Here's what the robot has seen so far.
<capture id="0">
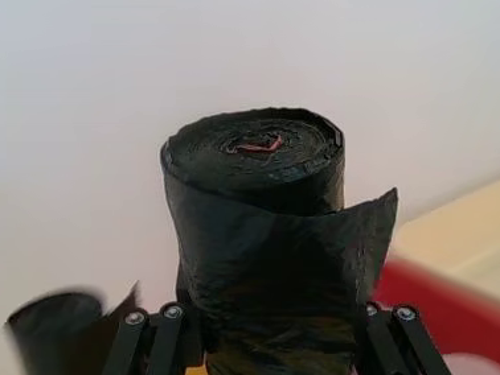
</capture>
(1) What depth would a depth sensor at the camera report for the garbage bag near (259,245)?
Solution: ~126mm
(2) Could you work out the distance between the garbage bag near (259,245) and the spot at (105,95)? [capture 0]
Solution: ~286mm
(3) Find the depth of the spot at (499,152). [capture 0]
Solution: ~653mm
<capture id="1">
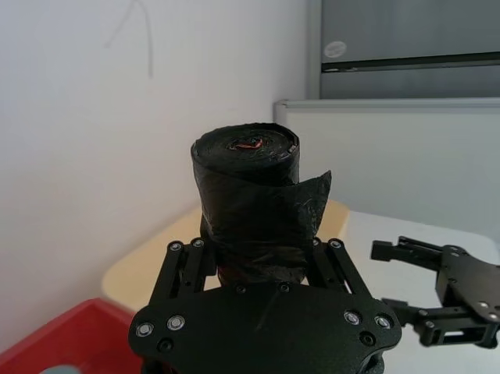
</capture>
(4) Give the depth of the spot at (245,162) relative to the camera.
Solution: ~126mm
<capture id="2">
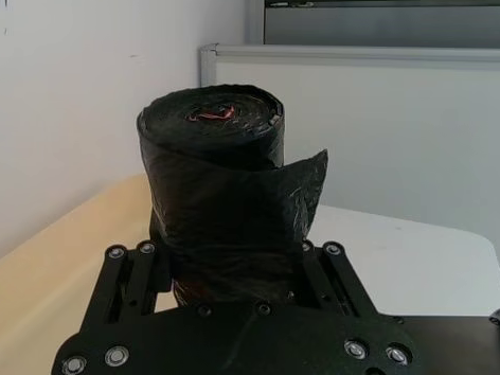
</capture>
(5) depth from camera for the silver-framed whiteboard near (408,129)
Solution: ~809mm
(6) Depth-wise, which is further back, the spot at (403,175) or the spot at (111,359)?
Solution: The spot at (403,175)
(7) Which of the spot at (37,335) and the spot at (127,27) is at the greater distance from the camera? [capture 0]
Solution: The spot at (127,27)
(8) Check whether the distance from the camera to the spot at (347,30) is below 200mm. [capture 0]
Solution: No
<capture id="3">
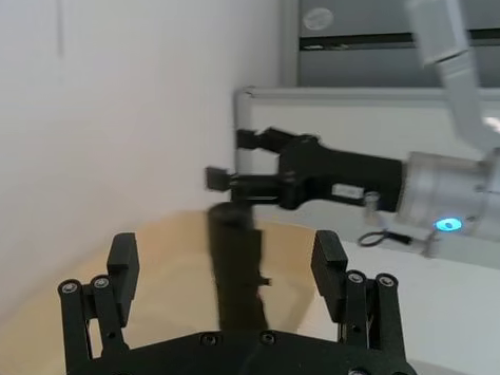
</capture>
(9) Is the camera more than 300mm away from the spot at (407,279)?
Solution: Yes
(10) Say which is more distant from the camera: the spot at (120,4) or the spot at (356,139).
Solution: The spot at (356,139)
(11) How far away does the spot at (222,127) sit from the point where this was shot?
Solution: ~871mm
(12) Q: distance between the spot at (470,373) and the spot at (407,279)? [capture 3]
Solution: ~178mm
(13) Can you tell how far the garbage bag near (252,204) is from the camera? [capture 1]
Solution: ~128mm
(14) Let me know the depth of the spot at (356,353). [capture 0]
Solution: ~145mm
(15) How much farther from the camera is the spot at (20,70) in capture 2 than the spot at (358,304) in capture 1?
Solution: 325mm
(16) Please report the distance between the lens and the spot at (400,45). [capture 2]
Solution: ~1041mm
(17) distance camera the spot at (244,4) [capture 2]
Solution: ~1086mm
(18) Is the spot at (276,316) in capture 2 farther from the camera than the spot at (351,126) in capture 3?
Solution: No
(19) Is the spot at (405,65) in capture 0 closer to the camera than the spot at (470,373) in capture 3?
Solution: No
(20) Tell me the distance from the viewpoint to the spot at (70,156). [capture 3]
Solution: ~483mm
